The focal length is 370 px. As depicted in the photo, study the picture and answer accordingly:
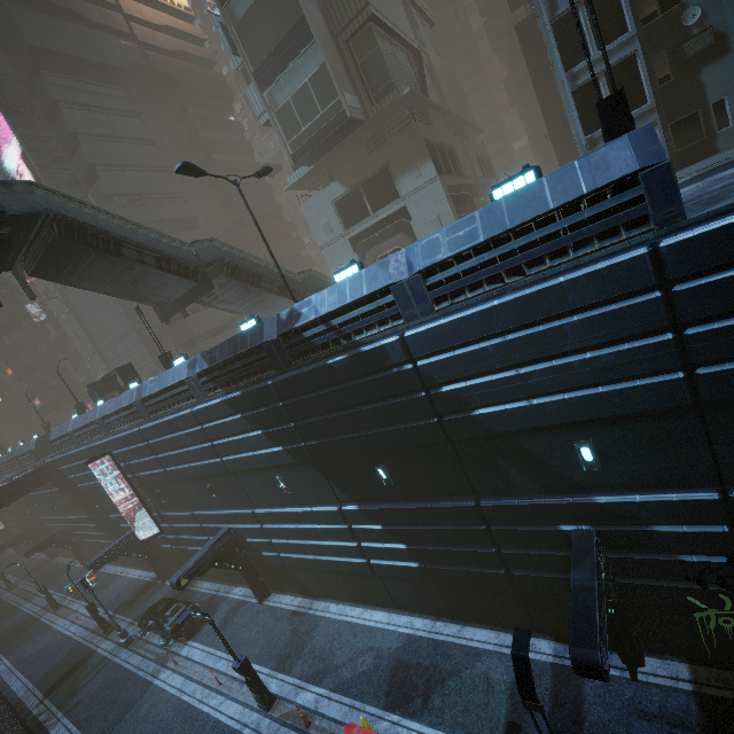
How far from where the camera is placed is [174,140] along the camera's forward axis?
4931 cm

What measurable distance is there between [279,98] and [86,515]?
38777 mm

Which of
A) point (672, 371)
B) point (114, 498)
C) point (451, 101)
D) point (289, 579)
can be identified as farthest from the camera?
point (451, 101)

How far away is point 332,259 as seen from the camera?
33188mm

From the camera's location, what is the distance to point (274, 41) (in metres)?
25.5

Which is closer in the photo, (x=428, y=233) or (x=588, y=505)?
(x=588, y=505)

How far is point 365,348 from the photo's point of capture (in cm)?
1144

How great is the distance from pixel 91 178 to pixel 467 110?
40497mm

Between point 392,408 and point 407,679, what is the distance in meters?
10.5

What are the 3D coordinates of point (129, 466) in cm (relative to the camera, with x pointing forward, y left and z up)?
(2377, 1541, -642)

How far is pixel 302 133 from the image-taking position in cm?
2720

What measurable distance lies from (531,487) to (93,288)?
21192 millimetres

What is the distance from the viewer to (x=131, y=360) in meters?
40.3

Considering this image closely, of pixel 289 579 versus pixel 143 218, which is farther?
pixel 143 218

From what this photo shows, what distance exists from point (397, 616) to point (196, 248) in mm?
19918

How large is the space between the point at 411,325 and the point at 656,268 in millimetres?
5717

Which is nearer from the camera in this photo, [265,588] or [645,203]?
[645,203]

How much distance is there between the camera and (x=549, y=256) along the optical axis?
28.3 ft

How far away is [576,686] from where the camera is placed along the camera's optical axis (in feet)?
37.0

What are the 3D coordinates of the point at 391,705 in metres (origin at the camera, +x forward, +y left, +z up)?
(13.07, -0.88, -12.07)

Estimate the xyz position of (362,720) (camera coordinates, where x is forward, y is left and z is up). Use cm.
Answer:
(1255, 14, -1210)

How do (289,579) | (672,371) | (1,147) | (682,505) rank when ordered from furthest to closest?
1. (1,147)
2. (289,579)
3. (682,505)
4. (672,371)

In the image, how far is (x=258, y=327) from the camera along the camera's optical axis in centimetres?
1454
